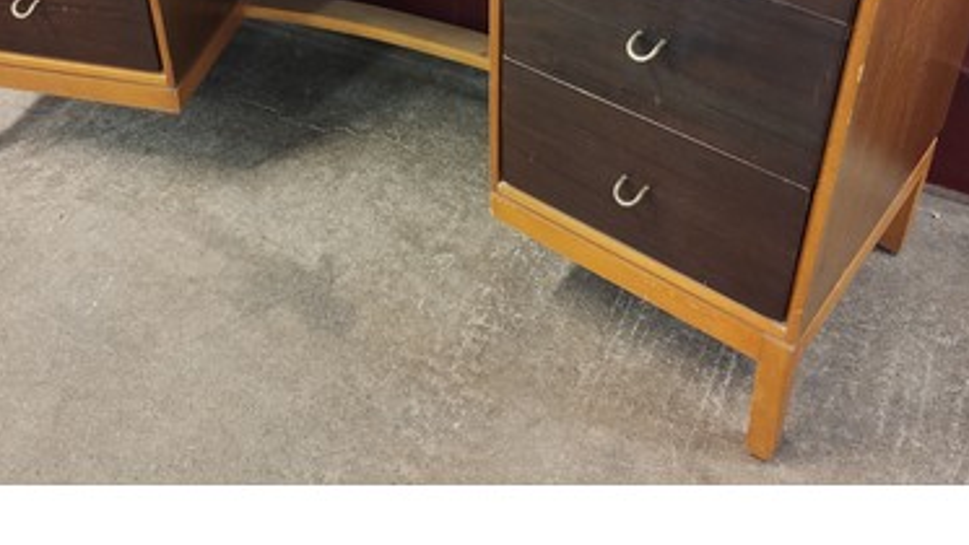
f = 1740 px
Work out how far the tapered wooden leg seen at column 770, row 398 is from the camera's viewpoint.
a. 2.82m
b. 1.92m
Answer: b. 1.92m
Not the pixel distance, the real one: how far is the tapered wooden leg seen at column 770, row 398 from the right drawer bank seen at column 671, row 48?
a. 0.76m
b. 2.37m
c. 1.34m
d. 0.43m
Answer: d. 0.43m
How broad is the tapered wooden leg seen at column 770, row 398?
a. 0.07m
b. 0.04m
Answer: b. 0.04m
How far away from the viewer does the desk side panel seen at column 915, row 35 sit?
a. 1.81m
b. 3.65m
Answer: a. 1.81m
What's the camera depth reading for the right drawer bank?
a. 1.80m
b. 1.11m
Answer: a. 1.80m
